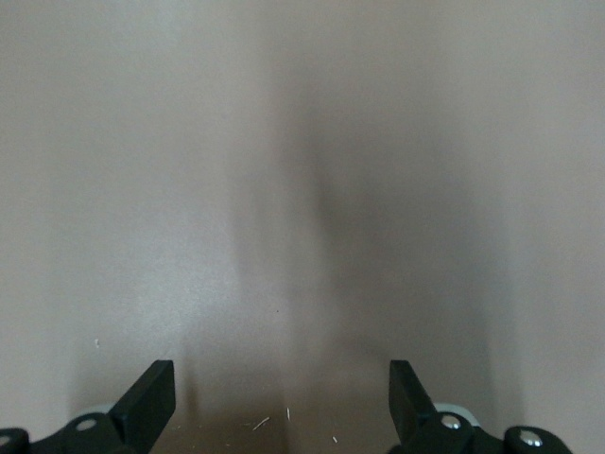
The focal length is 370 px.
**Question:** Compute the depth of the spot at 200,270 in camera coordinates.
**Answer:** 12.0 inches

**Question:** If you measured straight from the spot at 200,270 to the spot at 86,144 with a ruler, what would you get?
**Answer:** 5.5 inches

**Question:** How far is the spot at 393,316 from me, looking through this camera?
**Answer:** 12.8 inches

